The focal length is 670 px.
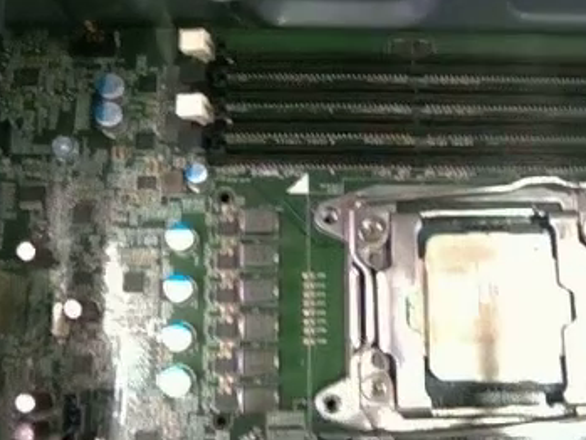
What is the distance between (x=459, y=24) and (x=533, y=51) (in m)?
0.03

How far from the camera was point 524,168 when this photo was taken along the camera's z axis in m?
0.21

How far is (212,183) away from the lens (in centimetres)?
21.0

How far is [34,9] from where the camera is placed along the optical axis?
0.21 m

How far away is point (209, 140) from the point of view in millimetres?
197

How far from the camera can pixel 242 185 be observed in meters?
0.21

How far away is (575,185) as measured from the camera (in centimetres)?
21.0

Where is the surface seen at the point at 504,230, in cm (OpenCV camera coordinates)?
(6.6, 0.3, 20.4)

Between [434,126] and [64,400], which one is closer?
[64,400]

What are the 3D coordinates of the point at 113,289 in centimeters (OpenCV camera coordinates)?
(-5.4, 2.1, 20.4)

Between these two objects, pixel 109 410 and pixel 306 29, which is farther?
pixel 306 29

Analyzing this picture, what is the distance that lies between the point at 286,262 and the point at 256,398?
0.137ft

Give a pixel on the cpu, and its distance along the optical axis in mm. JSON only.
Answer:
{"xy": [494, 311], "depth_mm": 196}

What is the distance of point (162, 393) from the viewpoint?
0.650 ft

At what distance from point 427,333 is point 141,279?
8.7 cm

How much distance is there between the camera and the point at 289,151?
21.1 cm
